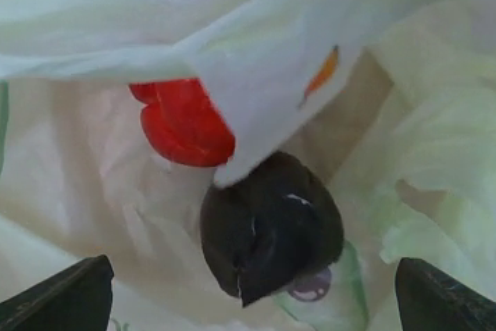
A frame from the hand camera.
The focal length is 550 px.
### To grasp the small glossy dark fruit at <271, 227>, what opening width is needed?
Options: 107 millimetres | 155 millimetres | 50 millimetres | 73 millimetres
50 millimetres

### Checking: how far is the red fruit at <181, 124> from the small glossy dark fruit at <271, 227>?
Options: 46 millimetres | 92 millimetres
46 millimetres

